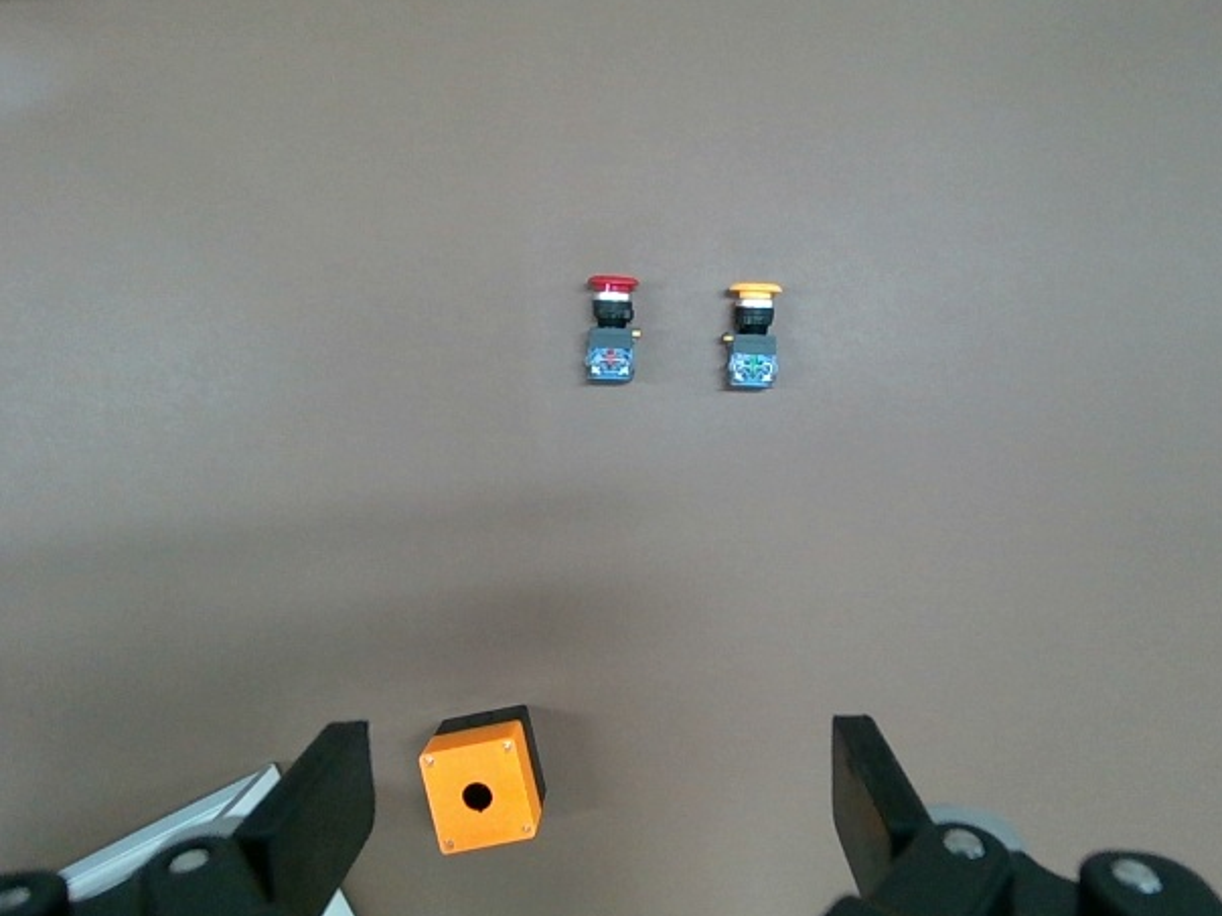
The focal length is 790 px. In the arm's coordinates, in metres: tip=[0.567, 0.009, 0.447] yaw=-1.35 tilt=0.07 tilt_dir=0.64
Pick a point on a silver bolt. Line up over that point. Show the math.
Silver bolt: at (1131, 874)
Going straight down, the gripper lands at: (650, 492)
Error right in the picture ≈ 0.071 m
Error up in the picture ≈ 0.011 m (measured parallel to the ground, though from here the point appears below the landing spot)
Picture right, in the arm's axes = (cos(yaw), sin(yaw)) = (cos(-1.35), sin(-1.35)) = (0.219, -0.976)
Picture up, in the arm's axes = (-sin(yaw), cos(yaw)) = (0.976, 0.219)
Move = error right × picture right + error up × picture up = 0.071 × (0.219, -0.976) + 0.011 × (0.976, 0.219) = (0.026, -0.067) m
New position = tip + move = (0.567, 0.009) + (0.026, -0.067) = (0.593, -0.058) m
Length of the move = √(0.026² + (-0.067)²) = 0.072 m
Lined up to begin with (within 0.02 m)? 0.072 ≥ 0.02, so no
